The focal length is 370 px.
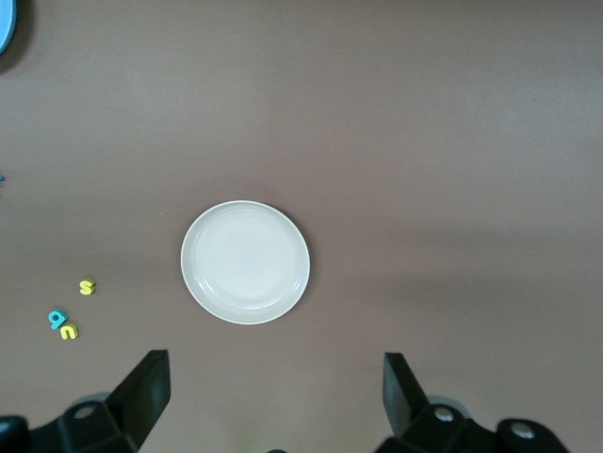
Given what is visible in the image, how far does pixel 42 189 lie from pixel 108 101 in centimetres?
18.0

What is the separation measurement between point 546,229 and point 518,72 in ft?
0.776

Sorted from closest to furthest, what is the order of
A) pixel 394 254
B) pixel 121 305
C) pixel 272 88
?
pixel 272 88 → pixel 394 254 → pixel 121 305

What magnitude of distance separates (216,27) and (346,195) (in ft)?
0.990

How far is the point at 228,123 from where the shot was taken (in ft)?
1.762

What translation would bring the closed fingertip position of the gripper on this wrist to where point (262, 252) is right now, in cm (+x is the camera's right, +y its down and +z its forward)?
(-5.4, -2.1, 41.1)

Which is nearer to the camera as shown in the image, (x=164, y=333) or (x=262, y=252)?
(x=262, y=252)

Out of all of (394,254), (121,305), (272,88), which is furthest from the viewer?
(121,305)

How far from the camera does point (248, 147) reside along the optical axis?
544 millimetres

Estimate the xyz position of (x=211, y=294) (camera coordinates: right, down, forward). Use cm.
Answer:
(-15.0, 10.8, 59.0)

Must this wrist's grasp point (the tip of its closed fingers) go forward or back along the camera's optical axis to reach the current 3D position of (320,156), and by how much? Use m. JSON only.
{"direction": "forward", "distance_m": 0.379}

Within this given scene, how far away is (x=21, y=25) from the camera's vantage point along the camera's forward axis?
519 mm

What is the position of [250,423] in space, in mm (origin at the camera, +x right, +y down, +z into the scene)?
(-97, 351, 653)

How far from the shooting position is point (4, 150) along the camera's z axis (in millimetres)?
560

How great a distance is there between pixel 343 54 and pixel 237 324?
1.469 ft

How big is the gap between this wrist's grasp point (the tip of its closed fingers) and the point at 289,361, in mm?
488

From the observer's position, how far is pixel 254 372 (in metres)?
0.629

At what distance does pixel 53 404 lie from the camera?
661mm

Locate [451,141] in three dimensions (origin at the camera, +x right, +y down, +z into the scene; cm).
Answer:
(21.6, -12.7, 53.0)

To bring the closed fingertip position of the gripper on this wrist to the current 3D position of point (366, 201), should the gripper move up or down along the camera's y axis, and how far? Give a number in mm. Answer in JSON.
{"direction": "up", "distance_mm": 100}

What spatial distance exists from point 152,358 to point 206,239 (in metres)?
0.445

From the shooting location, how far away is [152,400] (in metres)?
0.132

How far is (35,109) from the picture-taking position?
54.4 centimetres

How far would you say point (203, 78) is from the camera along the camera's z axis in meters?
0.524

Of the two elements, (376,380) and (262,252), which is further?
(376,380)

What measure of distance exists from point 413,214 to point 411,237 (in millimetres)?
36

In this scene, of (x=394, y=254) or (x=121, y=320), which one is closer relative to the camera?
(x=394, y=254)
